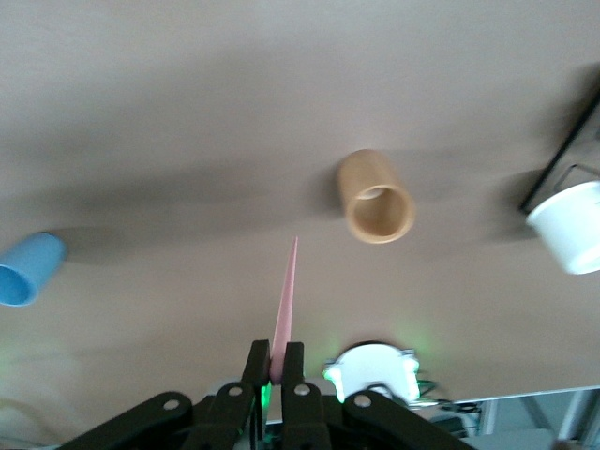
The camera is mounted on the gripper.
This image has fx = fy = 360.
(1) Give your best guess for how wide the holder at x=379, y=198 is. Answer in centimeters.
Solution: Something like 7.1cm.
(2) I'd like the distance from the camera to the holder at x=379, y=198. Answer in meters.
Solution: It's about 0.536m away.
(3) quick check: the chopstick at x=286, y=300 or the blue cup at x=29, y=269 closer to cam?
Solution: The chopstick sits closer.
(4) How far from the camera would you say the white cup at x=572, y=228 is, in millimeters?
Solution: It's roughly 442mm from the lens.
